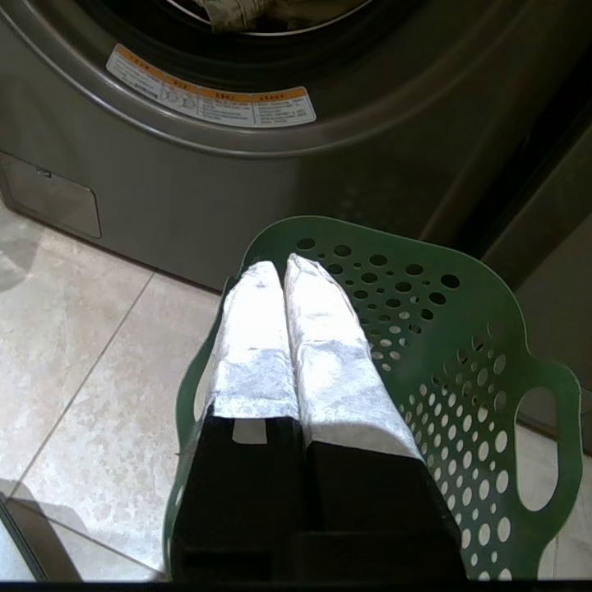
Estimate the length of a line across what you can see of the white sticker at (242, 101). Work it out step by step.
Real size ≈ 25.1 cm
Edges: (108, 70), (315, 118)
Size in the image = sqrt((315 - 108)^2 + (118 - 70)^2) = 212 px
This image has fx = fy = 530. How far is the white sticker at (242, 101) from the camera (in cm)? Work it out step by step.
Distance = focal length * real size / size in the image = 530 * 25.1 / 212 = 62.8 cm
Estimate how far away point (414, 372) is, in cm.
67.9
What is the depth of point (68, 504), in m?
0.671
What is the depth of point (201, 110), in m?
0.614
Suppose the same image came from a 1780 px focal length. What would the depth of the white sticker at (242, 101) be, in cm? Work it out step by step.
Distance = focal length * real size / size in the image = 1780 * 25.1 / 212 = 210.7 cm
